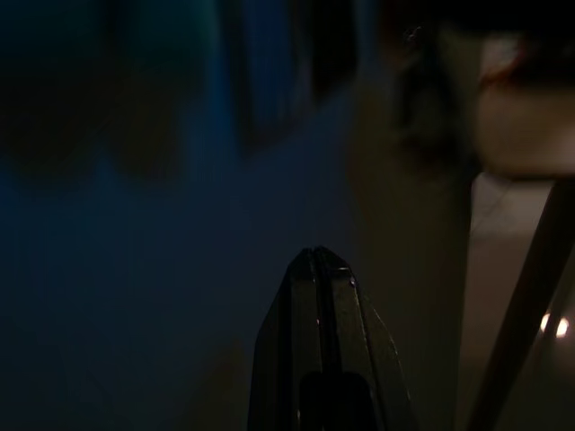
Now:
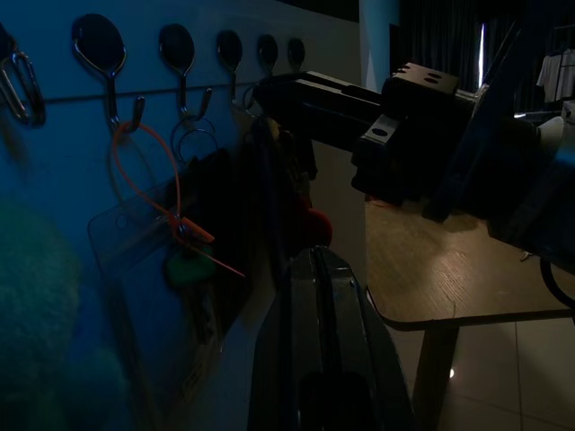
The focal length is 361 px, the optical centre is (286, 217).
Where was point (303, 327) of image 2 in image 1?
on the gripper
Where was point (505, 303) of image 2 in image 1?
out of view
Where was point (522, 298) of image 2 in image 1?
out of view
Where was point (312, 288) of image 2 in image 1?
on the gripper
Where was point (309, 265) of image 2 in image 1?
on the gripper
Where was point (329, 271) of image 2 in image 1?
on the gripper
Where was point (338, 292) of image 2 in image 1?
on the gripper
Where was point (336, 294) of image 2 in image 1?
on the gripper
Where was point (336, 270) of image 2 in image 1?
on the gripper
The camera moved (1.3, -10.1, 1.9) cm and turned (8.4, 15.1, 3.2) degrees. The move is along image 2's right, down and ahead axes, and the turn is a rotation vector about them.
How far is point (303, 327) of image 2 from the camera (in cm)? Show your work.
Same point in image 1: it moves with the camera, so can't triangulate
Depth ~ 7.5 cm
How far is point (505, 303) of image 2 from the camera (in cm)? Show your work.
Same point in image 1: out of view, so can't triangulate
Depth ~ 43.8 cm
